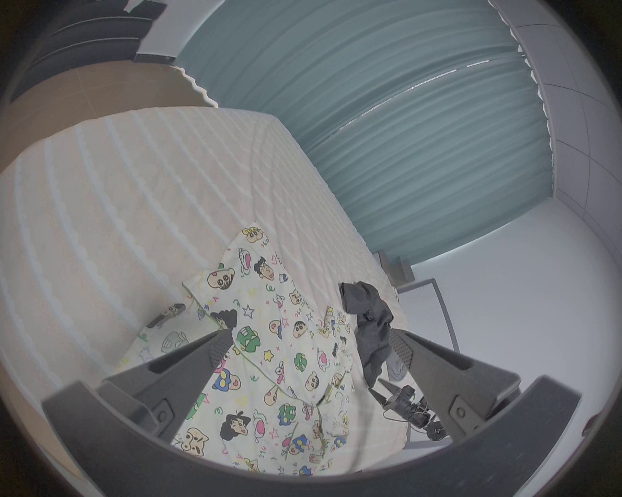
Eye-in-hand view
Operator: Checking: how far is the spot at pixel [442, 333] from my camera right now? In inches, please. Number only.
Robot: 42.7
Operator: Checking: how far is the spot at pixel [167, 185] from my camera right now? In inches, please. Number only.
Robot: 10.3
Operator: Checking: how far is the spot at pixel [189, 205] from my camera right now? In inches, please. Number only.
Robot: 11.5
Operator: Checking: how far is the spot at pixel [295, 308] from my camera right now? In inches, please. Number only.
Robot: 16.6
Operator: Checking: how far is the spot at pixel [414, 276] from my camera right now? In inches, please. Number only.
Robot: 67.4
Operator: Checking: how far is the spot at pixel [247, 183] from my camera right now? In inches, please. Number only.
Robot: 18.0
